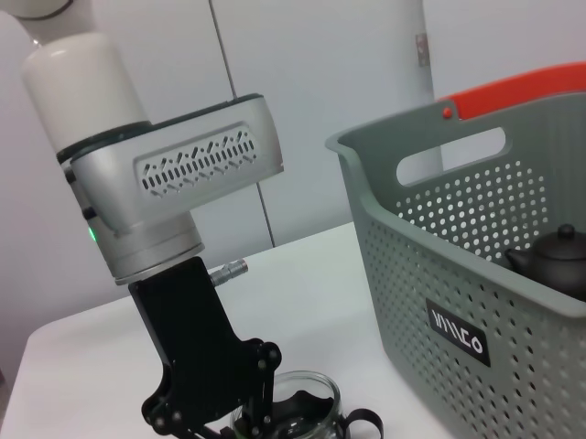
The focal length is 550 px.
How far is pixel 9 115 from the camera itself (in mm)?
642

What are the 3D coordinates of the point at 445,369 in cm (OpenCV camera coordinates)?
(9.1, 9.1, 34.8)

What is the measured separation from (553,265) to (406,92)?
0.387 meters

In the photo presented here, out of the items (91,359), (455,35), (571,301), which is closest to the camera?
(571,301)

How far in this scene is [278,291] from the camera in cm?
64.0

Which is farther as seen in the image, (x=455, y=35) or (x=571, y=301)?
(x=455, y=35)

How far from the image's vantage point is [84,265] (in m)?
0.722

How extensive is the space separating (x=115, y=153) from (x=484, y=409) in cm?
24.3

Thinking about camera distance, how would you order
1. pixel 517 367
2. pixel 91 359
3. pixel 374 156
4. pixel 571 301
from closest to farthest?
1. pixel 571 301
2. pixel 517 367
3. pixel 374 156
4. pixel 91 359

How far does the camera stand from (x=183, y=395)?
31.6 centimetres

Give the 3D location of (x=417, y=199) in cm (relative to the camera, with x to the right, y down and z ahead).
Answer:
(10.4, -2.0, 48.2)

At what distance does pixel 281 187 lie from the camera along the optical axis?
30.33 inches

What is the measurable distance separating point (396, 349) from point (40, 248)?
482 millimetres

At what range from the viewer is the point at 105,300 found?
2.442 feet

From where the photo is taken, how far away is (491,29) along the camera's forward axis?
63.8 cm

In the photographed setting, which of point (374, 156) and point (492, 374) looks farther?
point (374, 156)

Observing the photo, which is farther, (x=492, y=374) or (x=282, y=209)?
(x=282, y=209)

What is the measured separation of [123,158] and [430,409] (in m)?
0.277

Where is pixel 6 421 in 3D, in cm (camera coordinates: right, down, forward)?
(-27.1, 18.4, 51.9)

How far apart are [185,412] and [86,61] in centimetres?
19.9

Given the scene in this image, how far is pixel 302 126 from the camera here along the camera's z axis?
75.2 cm

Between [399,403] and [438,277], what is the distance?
0.153 meters

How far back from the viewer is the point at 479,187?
0.503m
